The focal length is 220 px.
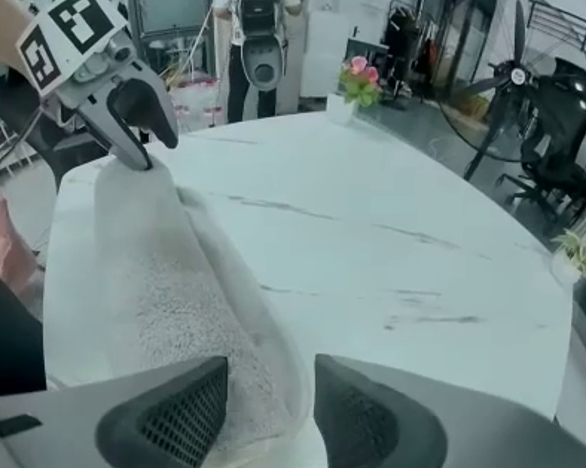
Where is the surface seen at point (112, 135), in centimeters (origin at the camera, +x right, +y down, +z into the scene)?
(-18.2, -10.4, 18.0)

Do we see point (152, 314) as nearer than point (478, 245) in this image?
Yes

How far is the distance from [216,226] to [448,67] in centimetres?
505.9

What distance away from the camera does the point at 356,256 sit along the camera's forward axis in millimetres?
241

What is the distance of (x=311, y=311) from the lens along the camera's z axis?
18.9 centimetres

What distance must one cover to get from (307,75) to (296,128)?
2.467 m

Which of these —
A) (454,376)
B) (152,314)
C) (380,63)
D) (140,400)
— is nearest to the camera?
(140,400)

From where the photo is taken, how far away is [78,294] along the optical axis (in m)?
0.159

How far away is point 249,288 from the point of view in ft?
0.641

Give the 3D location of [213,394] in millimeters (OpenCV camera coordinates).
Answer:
(-36, 74, 85)

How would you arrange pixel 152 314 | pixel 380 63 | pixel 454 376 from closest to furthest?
pixel 152 314 < pixel 454 376 < pixel 380 63

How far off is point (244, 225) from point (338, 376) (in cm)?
19.6

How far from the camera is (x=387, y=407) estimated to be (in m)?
0.058

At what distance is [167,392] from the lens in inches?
2.36

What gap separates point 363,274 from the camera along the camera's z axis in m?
0.225

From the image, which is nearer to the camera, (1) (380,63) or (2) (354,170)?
(2) (354,170)

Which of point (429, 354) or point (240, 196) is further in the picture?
point (240, 196)

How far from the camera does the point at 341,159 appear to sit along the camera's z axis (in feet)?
1.293

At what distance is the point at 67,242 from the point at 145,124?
0.175 meters

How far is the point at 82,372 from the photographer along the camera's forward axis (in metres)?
0.116

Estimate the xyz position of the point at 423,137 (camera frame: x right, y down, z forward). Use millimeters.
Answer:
(1369, -1018, 2122)

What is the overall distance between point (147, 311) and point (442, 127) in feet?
11.819

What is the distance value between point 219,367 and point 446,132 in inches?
132.73
